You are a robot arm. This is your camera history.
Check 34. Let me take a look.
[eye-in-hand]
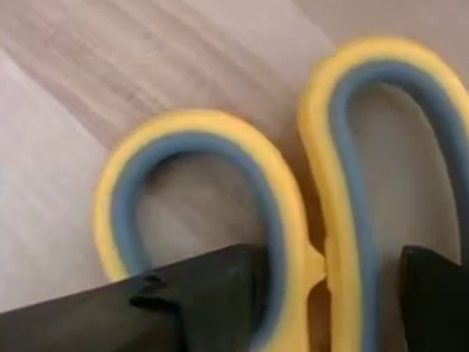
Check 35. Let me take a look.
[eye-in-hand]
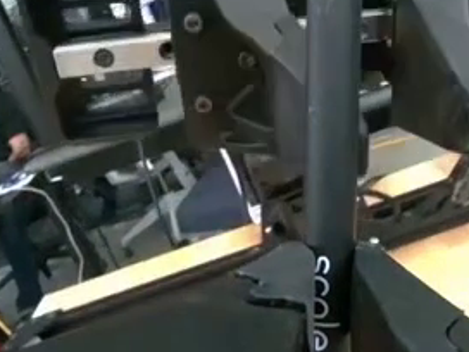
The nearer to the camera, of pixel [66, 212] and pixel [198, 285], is pixel [198, 285].
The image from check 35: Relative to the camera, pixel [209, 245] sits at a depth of 72 cm.
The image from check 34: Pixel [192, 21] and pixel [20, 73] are 4 cm apart.
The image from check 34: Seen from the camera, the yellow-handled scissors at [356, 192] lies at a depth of 10 cm.
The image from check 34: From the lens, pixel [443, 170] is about 11 cm away.
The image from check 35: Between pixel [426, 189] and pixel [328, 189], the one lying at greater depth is pixel [426, 189].
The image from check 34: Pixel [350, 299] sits 10 cm from the camera.
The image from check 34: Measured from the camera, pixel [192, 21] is 11 cm away.
